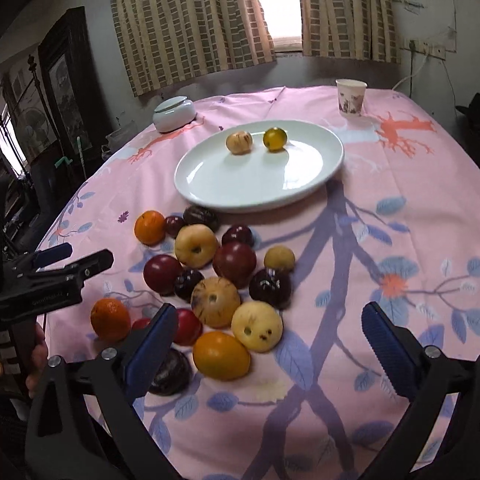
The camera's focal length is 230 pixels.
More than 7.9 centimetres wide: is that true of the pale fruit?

Nope

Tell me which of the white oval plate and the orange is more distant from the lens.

white oval plate

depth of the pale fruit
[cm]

15.3

